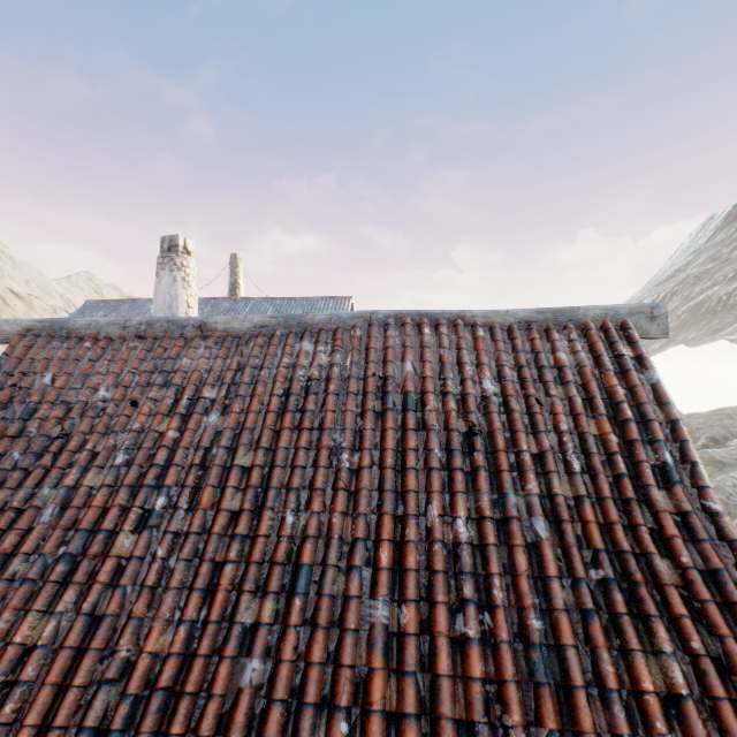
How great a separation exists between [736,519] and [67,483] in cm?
2856

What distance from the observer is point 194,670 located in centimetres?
248

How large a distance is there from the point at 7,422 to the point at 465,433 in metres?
4.92

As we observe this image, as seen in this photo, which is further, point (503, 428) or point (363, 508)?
point (503, 428)

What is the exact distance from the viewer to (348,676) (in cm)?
240

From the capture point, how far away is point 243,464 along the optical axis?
137 inches

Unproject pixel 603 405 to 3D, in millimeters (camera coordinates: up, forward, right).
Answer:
(-361, 3555, 2272)

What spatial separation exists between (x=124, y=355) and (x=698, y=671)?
19.2ft

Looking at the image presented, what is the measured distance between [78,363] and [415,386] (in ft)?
13.4

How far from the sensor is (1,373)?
175 inches

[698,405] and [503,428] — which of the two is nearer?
[503,428]

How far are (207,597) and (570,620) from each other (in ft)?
8.58

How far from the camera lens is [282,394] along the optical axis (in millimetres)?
3961

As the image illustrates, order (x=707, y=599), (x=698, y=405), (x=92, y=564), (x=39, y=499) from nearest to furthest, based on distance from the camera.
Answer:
(x=707, y=599) < (x=92, y=564) < (x=39, y=499) < (x=698, y=405)

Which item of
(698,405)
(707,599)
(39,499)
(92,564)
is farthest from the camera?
(698,405)

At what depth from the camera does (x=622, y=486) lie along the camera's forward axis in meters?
3.04

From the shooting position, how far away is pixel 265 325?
15.0 ft

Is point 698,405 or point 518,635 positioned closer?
point 518,635

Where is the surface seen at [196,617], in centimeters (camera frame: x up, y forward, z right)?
(-183, 270, -126)

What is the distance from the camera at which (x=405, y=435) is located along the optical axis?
3.50 m

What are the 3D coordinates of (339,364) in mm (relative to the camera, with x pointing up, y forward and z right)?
(45, 4102, -327)

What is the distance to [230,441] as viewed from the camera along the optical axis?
3.65 metres

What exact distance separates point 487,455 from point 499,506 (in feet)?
1.49
